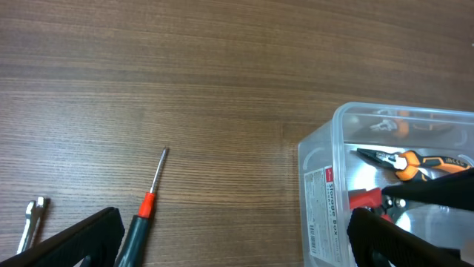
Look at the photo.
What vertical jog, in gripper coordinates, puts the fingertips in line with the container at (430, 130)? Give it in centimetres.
Down 4.1cm

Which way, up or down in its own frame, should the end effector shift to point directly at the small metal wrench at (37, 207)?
Down

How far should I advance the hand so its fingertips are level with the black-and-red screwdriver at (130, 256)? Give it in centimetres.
7.4cm

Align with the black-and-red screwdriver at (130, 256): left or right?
Left

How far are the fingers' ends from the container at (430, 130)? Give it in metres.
0.276m

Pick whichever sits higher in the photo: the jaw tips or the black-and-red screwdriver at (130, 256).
The jaw tips

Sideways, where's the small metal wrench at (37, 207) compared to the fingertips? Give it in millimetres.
Left 185mm

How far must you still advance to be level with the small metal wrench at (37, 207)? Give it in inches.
3.8in

